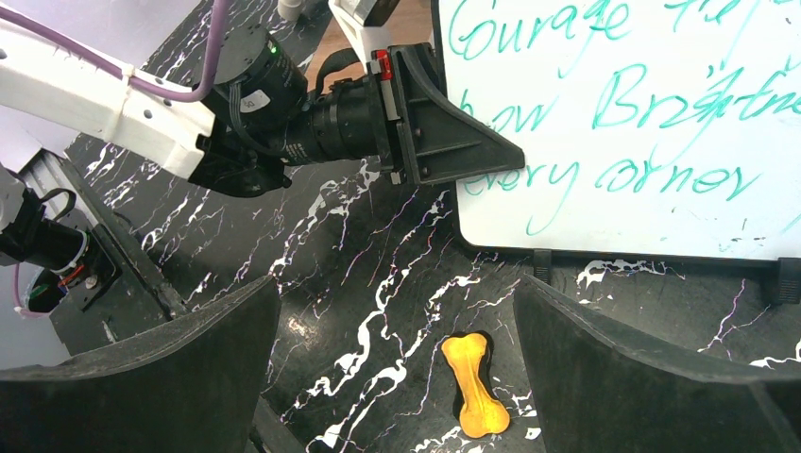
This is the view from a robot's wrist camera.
Q: Relative to the TCP, is the whiteboard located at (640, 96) off to the right? Answer yes or no.
A: Yes
Q: how much further does the gripper need to advance to be level with the whiteboard
(in inches) Number only.
A: 5.8
Q: Estimate the camera's range to the yellow eraser. (in inches) Number only.
A: 11.5
Q: can u tell if the yellow eraser is left or right of gripper
A: right
